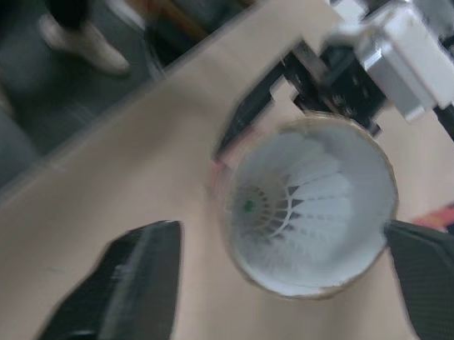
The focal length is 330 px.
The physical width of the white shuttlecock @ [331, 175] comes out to 7 cm.
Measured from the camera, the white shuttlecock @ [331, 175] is 15 cm away.
